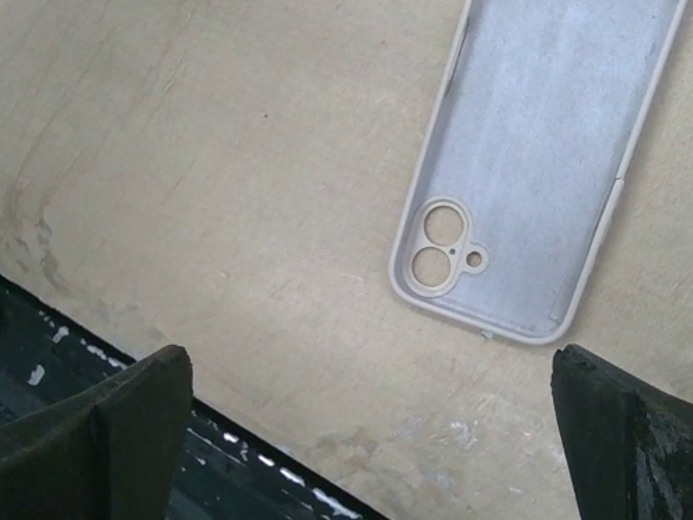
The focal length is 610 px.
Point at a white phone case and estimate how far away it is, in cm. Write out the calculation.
Position in the image: (570, 18)
Opposite edges: (441, 92), (630, 155)
Size in pixels = √((630 − 441)² + (155 − 92)²) = 199 px
Real size ≈ 7.7 cm
Depth = focal length × real size / size in pixels = 610 × 7.7 / 199 = 23.6 cm
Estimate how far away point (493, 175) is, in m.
0.243
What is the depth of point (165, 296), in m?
0.298
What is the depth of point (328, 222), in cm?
26.7
